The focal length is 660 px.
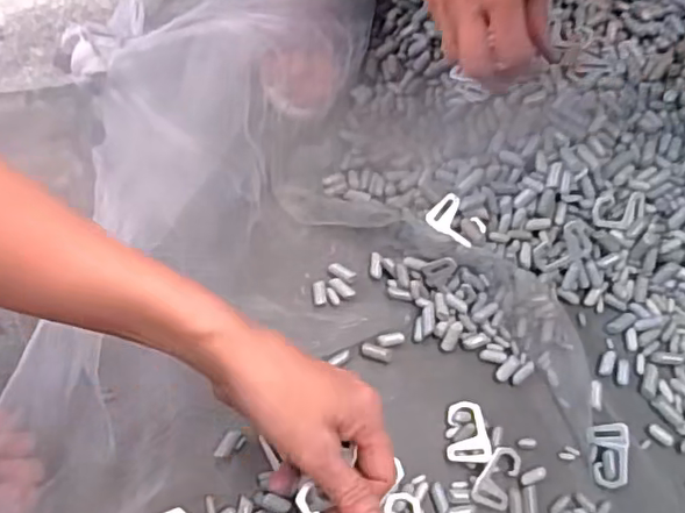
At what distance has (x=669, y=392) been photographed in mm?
471

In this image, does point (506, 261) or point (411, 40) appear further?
point (411, 40)

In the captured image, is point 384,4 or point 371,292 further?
point 384,4

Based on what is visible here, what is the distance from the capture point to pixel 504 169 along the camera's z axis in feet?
1.65

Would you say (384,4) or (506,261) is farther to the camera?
(384,4)

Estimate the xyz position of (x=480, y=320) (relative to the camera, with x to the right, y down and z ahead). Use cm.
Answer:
(10.3, 4.8, 48.7)

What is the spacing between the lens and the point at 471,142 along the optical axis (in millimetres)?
518

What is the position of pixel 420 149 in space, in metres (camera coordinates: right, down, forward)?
(0.062, -0.085, 0.529)

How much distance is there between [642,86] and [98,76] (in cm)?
41.0

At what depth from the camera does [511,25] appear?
403 millimetres

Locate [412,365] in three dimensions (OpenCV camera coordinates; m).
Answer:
(0.052, 0.082, 0.490)

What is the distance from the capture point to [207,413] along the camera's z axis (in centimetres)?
46.6

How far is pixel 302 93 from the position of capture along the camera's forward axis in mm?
545

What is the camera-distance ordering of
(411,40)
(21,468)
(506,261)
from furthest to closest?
1. (411,40)
2. (506,261)
3. (21,468)

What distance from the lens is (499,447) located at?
0.46 metres

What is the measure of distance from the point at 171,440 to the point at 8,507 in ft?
0.35

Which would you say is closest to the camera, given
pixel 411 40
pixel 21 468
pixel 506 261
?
pixel 21 468

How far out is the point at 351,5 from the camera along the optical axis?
1.785 feet

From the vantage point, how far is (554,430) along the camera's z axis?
463 millimetres

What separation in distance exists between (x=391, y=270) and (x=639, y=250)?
0.19 m

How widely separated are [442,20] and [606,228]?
20.4 centimetres

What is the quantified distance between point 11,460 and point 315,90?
0.35 metres

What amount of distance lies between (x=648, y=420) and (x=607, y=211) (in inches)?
6.14
